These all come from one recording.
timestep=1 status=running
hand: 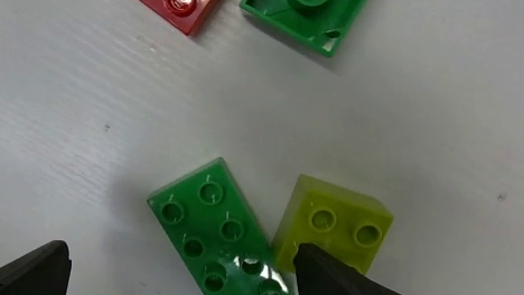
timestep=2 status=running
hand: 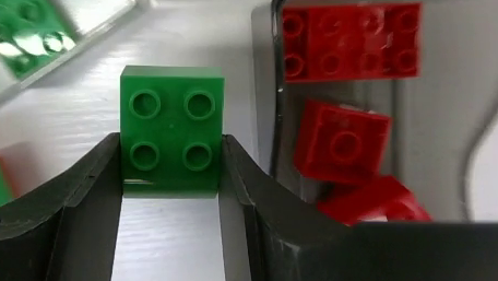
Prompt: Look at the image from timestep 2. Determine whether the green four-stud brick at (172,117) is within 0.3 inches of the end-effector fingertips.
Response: nope

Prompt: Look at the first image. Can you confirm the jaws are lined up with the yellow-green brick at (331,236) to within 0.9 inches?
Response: nope

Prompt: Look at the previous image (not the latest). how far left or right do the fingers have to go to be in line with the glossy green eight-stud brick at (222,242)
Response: right 0.6 inches

